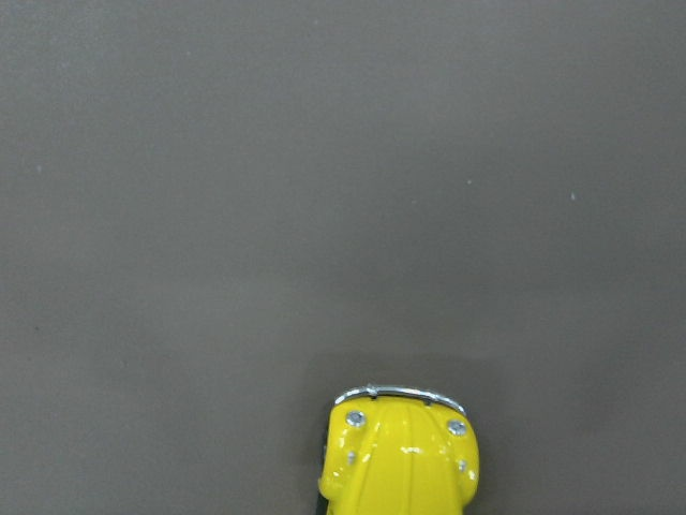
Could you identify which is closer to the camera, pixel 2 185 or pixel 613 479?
pixel 2 185

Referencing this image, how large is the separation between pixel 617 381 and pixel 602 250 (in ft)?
0.156

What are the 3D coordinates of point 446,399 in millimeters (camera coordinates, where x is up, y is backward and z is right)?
(-48, -172, 36)

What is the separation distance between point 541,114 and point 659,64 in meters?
0.049

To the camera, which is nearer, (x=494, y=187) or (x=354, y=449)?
(x=354, y=449)

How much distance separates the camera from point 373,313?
0.560 feet

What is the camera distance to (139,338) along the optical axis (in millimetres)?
163

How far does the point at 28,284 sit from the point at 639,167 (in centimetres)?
21.4

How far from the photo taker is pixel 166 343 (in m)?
0.164

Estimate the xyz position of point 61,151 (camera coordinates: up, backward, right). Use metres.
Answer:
(0.035, -0.161, -0.091)

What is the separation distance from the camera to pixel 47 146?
0.525 ft

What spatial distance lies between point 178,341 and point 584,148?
0.156 meters

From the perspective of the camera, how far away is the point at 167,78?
164 millimetres

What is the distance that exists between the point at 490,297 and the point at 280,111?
9.7cm

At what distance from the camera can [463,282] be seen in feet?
0.570

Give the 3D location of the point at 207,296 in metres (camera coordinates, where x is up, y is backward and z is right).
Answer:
(-0.012, -0.165, -0.045)

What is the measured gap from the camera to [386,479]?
5.62 inches

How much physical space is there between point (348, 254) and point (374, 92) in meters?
0.056

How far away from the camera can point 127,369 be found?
0.163 m

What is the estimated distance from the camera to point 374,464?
5.68 inches

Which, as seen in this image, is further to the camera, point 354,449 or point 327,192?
point 327,192
